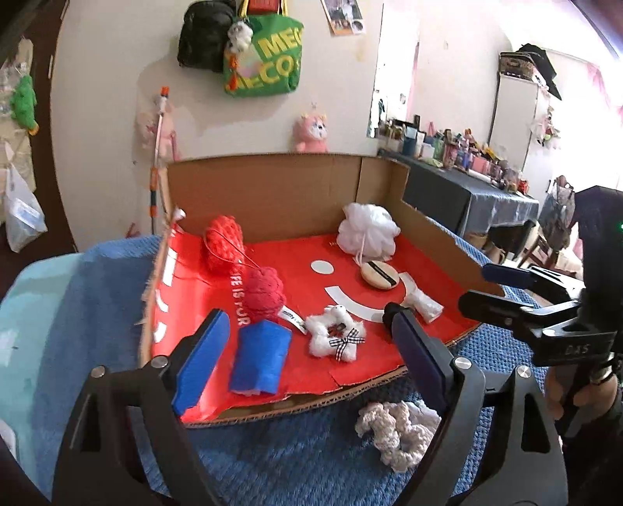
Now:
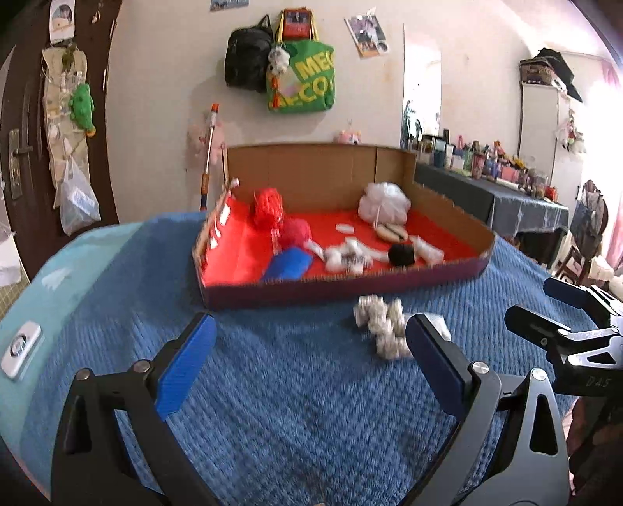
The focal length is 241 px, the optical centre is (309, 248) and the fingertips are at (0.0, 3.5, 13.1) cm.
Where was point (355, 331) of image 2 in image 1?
[355, 439]
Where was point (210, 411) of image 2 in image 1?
out of view
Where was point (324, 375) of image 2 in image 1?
[330, 497]
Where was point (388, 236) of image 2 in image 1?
[376, 280]
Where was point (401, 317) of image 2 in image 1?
[408, 422]
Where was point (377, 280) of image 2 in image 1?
[380, 384]
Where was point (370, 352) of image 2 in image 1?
[373, 459]
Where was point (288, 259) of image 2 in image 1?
[262, 347]
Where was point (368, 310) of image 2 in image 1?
[373, 426]
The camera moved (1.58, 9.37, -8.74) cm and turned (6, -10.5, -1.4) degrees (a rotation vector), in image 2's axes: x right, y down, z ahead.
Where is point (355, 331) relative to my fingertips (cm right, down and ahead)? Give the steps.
Match in image 1: (355, 439)
Lens distortion: too large to triangulate
Estimated depth ≈ 20.8 cm
Right of the camera ≈ 4.2 cm
Down from the camera ≈ 7.5 cm
Offset = (right, down, depth) − fingertips = (4.2, 7.5, 20.8) − (0.0, 3.5, 13.1) = (4.2, 4.0, 7.7) cm
Is that point where the fingertips would close? no
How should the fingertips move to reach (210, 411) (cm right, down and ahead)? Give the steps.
Match in image 1: out of view, so can't triangulate
Estimated depth ≈ 13.0 cm
Right of the camera ≈ -7.0 cm
Down from the camera ≈ 11.4 cm
Offset = (right, down, depth) − fingertips = (-7.0, 11.4, 13.0) − (0.0, 3.5, 13.1) = (-7.0, 7.9, -0.1) cm
Is that point where the fingertips would close? no
